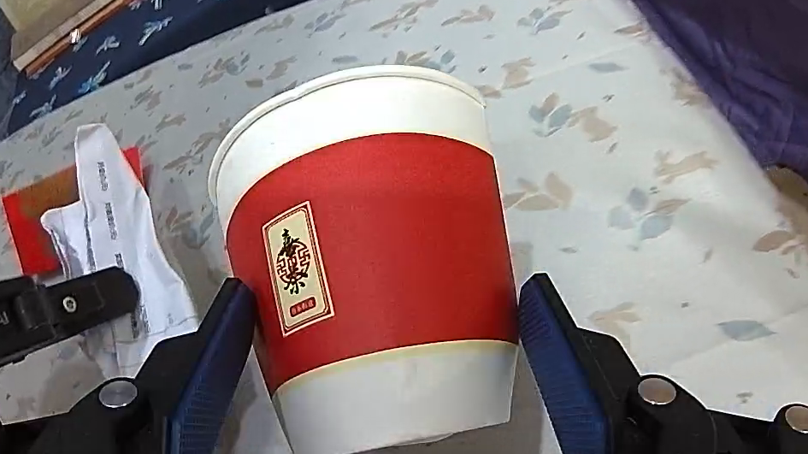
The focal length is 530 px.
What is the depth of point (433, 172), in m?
0.117
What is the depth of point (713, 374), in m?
0.139
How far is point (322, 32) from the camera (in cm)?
37.2
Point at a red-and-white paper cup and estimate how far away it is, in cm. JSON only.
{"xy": [374, 266], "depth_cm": 10.8}
